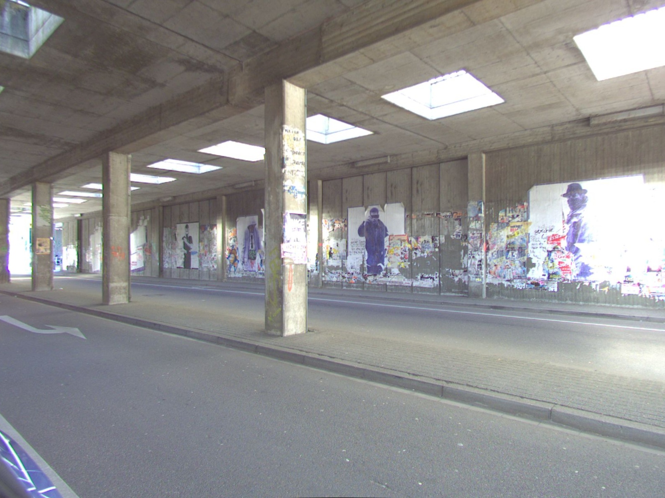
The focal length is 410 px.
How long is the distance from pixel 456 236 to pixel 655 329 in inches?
256

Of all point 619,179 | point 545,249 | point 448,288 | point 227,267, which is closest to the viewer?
point 619,179

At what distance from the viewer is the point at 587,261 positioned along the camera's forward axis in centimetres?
1104

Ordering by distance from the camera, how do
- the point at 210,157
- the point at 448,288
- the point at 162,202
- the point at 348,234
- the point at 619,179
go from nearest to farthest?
the point at 619,179 < the point at 448,288 < the point at 210,157 < the point at 348,234 < the point at 162,202

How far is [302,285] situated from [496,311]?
6371 millimetres

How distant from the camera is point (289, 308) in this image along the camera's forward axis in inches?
262

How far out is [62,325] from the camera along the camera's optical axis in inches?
357

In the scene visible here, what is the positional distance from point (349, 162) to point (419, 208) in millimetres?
3431

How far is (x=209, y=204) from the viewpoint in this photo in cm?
2349

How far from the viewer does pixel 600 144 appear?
10.8 m

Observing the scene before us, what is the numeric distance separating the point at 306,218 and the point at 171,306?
6404mm

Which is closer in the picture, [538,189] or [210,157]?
[538,189]

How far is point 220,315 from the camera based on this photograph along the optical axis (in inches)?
368

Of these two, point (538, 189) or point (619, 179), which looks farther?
point (538, 189)

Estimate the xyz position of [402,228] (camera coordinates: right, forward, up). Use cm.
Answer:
(254, 1498, 72)

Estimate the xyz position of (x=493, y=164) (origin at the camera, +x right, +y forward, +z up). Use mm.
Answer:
(5005, 12734, 2555)

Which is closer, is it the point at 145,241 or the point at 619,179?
the point at 619,179

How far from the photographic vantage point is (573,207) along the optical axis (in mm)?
11250

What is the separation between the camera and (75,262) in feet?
122

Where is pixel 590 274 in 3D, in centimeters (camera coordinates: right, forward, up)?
(693, 1099, -68)

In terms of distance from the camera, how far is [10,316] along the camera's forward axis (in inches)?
414

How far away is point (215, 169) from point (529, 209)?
12064mm

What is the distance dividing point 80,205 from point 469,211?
26.8 meters
